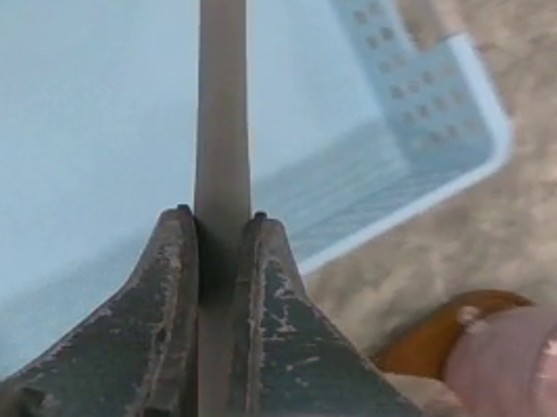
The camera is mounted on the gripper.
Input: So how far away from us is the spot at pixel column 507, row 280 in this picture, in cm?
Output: Around 51.3 cm
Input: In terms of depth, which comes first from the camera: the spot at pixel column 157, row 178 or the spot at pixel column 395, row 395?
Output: The spot at pixel column 395, row 395
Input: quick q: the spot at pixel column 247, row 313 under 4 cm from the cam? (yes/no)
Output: No
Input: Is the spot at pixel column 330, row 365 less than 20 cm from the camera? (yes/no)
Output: Yes
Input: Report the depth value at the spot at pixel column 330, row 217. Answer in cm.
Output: Around 46.1 cm
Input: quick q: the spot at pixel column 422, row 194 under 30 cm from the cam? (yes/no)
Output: No
